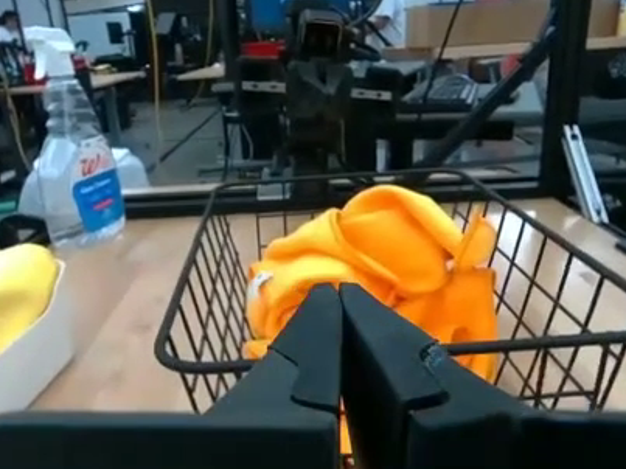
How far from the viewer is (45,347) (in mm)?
378

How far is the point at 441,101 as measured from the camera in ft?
3.78

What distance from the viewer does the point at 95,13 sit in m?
4.87

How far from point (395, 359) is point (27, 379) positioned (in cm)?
37.2

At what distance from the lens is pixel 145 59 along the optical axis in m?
5.02

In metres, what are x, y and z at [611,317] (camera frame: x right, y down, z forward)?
(0.260, 0.072, 0.450)

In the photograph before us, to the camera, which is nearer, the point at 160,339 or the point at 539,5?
the point at 160,339

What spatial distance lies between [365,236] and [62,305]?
24.9 cm

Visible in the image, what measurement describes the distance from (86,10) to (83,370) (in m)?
5.44

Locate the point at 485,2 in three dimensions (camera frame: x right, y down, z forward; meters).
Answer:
(0.772, -1.045, 2.276)

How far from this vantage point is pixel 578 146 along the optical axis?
0.71 m

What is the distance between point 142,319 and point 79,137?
12.19 inches

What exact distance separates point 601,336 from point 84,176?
62.5cm

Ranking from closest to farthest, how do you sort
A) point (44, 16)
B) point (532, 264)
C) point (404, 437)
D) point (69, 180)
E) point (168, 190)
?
point (404, 437), point (532, 264), point (69, 180), point (168, 190), point (44, 16)

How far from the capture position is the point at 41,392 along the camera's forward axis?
15.13 inches

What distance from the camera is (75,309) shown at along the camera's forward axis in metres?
0.51

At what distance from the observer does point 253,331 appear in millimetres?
370

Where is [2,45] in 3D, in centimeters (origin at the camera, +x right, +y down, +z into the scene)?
(-284.0, -172.4, 440.8)

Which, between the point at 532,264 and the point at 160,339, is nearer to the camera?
the point at 160,339

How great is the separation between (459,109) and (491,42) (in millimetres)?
1448

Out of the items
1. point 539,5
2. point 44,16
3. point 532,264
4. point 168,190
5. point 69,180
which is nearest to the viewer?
point 532,264

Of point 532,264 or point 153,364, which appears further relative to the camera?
point 532,264

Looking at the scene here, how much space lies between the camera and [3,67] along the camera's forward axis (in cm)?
443.5
